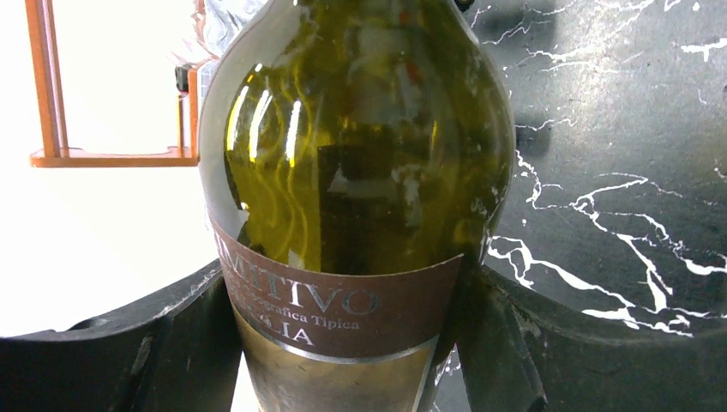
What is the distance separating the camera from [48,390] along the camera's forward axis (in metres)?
0.052

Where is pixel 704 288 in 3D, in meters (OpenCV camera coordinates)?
(0.164, 0.037, 0.173)

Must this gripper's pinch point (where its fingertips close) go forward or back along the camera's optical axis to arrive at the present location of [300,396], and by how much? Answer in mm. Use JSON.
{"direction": "back", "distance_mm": 55}

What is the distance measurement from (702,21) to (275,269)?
0.221 m

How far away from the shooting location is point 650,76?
0.185m

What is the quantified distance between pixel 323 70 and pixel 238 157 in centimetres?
2.2

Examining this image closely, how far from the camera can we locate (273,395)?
104mm

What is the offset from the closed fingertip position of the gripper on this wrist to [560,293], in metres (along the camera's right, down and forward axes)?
(0.131, 0.035, 0.082)

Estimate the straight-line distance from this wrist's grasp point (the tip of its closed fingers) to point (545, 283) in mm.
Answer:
157

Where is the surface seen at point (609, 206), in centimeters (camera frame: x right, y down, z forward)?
(14.1, -0.2, 20.5)

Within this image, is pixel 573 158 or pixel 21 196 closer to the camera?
pixel 573 158

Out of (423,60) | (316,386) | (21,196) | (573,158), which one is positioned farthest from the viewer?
(21,196)

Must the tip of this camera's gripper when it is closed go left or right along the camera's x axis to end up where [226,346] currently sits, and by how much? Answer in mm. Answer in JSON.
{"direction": "left", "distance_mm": 37}

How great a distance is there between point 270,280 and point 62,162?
15.93 inches

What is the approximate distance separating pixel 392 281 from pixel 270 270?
0.076ft

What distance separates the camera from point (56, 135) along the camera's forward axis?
1.205 ft

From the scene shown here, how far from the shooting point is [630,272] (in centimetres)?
19.8

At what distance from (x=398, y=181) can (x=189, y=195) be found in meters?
0.632

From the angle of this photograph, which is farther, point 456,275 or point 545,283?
point 545,283

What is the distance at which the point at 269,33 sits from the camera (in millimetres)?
67

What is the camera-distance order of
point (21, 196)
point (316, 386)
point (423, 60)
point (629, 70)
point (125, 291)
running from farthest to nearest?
point (125, 291)
point (21, 196)
point (629, 70)
point (316, 386)
point (423, 60)

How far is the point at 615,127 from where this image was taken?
20.0 centimetres

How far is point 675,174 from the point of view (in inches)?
7.05

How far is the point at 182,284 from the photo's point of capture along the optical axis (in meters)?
0.101

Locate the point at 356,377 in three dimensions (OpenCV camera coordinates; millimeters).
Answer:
(0, 39, 86)

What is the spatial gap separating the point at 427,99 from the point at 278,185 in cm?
2.9

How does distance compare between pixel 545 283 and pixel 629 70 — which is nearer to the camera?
pixel 629 70
